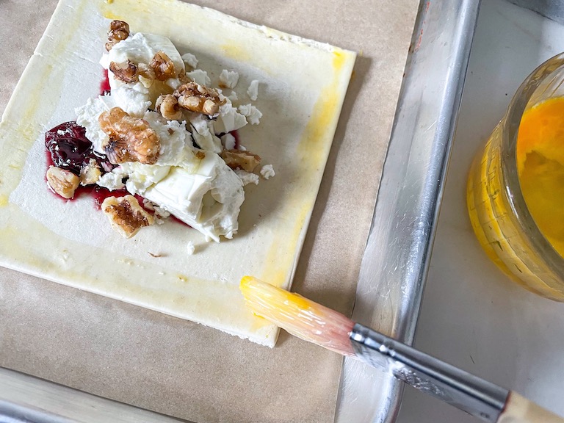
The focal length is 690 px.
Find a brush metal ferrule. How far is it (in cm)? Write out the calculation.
Location: (429, 374)
Endpoints: (349, 336), (502, 410)
Apparent size = √((502 − 349)² + (410 − 336)²) = 170 px
Physical size ≈ 5.2 cm
Distance from the camera = focal length × physical size ÷ apparent size = 690 × 5.2 ÷ 170 = 21.1 cm
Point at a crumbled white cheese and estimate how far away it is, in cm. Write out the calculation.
Location: (195, 193)
Endpoints: (122, 165), (239, 208)
Apparent size = √((239 − 122)² + (208 − 165)²) = 125 px
Physical size ≈ 4.8 cm
Distance from the camera = focal length × physical size ÷ apparent size = 690 × 4.8 ÷ 125 = 26.5 cm
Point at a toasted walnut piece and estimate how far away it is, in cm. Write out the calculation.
Location: (128, 138)
Endpoints: (98, 116), (156, 159)
Apparent size = √((156 − 98)² + (159 − 116)²) = 72 px
Physical size ≈ 2.6 cm
Distance from the camera = focal length × physical size ÷ apparent size = 690 × 2.6 ÷ 72 = 24.9 cm
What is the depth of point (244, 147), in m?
0.29
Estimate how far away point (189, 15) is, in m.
0.31
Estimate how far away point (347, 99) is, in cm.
31.0
